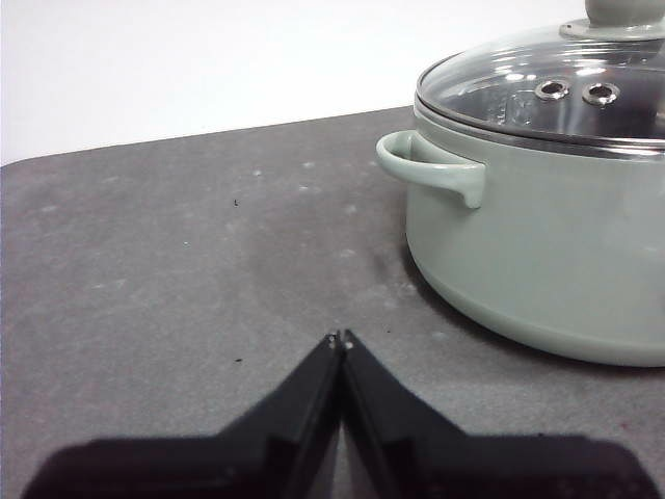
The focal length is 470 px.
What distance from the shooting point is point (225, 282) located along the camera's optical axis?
0.39m

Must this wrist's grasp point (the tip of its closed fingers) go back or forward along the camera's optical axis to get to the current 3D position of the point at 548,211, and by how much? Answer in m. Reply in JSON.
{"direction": "forward", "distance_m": 0.096}

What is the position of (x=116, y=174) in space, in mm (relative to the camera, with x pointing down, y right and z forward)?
(-100, -294, 624)

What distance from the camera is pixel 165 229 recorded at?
476 mm

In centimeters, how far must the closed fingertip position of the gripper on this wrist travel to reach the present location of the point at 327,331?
19.5

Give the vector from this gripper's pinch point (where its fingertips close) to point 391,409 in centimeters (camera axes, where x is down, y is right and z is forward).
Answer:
(0.2, 0.9, -4.6)

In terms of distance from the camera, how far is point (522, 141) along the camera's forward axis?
0.23 m

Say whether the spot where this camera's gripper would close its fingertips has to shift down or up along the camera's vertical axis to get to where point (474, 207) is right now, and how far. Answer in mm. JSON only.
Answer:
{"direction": "up", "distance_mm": 50}

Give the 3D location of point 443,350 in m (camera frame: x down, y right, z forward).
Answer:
(0.064, 0.065, 0.300)

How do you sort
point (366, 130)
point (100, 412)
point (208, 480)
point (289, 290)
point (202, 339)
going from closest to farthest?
1. point (208, 480)
2. point (100, 412)
3. point (202, 339)
4. point (289, 290)
5. point (366, 130)

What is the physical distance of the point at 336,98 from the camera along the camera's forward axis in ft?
2.55

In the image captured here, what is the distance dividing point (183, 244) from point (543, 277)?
324 millimetres

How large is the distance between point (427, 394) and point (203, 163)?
473 millimetres

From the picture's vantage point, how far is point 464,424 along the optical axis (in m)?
0.25

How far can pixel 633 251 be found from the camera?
21.9cm

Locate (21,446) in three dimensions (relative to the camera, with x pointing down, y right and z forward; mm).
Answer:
(110, -179, 264)

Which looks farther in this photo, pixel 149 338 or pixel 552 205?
pixel 149 338

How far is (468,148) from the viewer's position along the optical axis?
24.8cm

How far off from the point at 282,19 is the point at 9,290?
0.52 m

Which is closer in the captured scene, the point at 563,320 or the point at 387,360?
the point at 563,320

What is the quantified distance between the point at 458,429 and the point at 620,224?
0.573 feet

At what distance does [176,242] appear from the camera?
1.478 ft

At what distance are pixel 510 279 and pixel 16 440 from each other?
0.29m

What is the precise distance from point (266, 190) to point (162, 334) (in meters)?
0.24

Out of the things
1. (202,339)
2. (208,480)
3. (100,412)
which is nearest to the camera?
(208,480)

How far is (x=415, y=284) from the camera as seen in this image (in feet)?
1.19

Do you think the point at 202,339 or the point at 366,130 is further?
the point at 366,130
